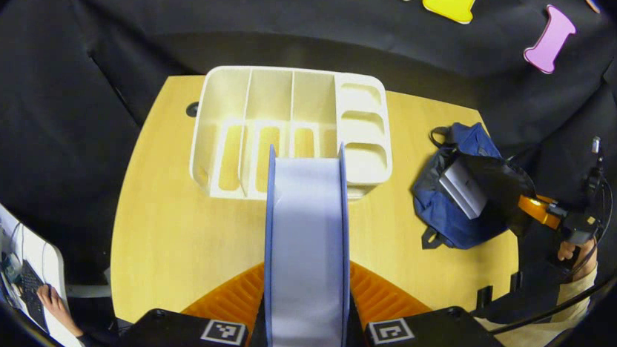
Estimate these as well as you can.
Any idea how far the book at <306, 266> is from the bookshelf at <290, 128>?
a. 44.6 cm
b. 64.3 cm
a
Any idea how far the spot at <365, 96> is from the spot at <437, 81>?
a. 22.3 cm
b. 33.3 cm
b
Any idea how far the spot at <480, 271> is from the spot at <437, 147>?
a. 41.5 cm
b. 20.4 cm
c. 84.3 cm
a
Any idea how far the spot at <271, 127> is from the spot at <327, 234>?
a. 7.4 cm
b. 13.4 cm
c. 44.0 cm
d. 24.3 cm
c
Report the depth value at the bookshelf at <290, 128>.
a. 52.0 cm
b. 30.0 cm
a
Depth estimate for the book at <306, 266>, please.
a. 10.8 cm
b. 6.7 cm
a
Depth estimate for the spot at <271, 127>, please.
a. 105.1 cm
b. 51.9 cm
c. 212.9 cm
b
